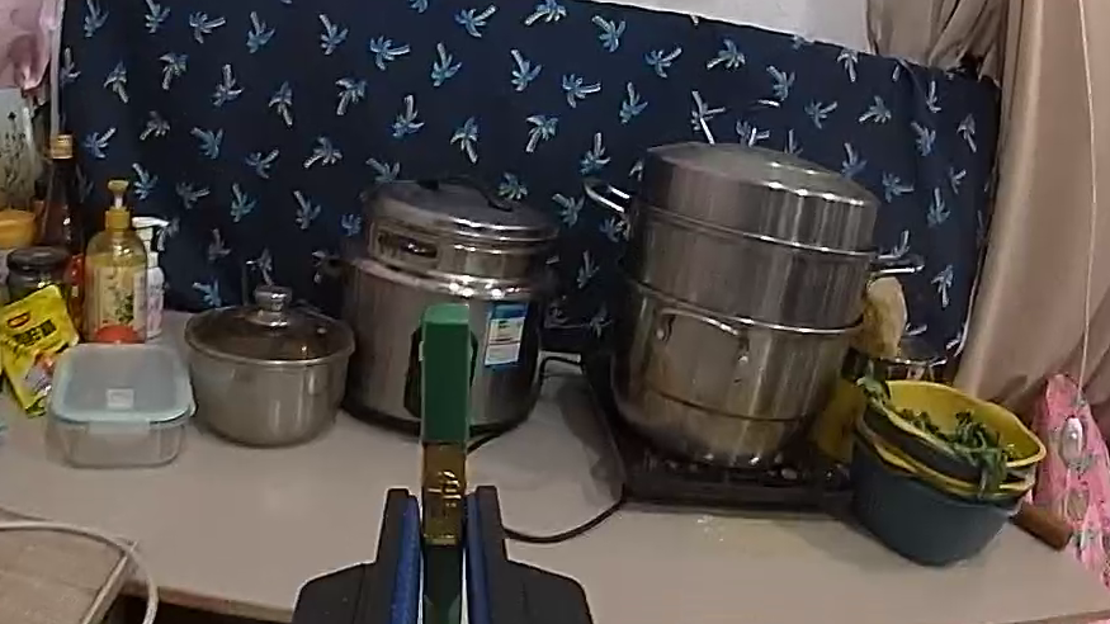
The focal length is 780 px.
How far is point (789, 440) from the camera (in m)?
0.795
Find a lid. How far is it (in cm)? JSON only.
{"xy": [273, 334], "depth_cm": 81.9}
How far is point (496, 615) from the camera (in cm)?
8.8
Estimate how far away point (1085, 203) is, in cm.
88.5
